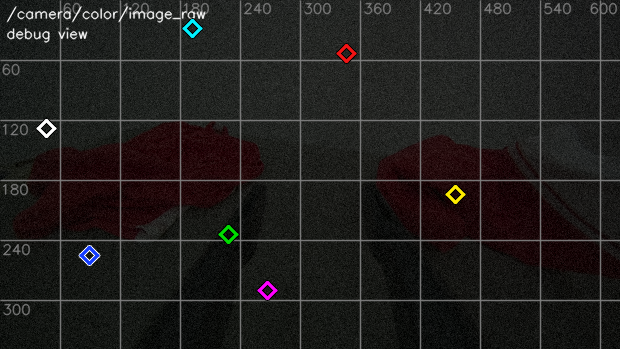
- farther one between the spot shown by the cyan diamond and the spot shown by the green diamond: the spot shown by the cyan diamond
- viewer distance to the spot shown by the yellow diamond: 23.3 cm
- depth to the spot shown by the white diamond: 57.0 cm
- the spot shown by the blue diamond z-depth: 18.9 cm
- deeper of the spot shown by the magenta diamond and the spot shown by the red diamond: the spot shown by the red diamond
